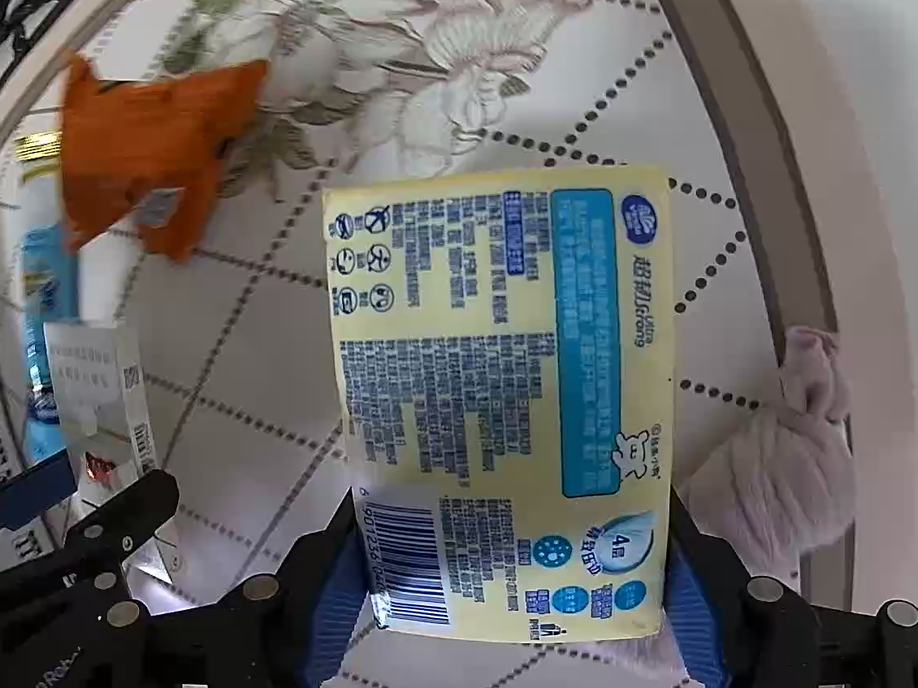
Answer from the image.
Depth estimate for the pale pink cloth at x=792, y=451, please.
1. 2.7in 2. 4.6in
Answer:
2. 4.6in
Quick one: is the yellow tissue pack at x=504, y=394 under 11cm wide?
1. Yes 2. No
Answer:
1. Yes
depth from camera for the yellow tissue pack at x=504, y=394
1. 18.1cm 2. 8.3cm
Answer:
2. 8.3cm
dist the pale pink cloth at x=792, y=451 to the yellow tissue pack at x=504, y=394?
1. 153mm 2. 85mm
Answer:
2. 85mm
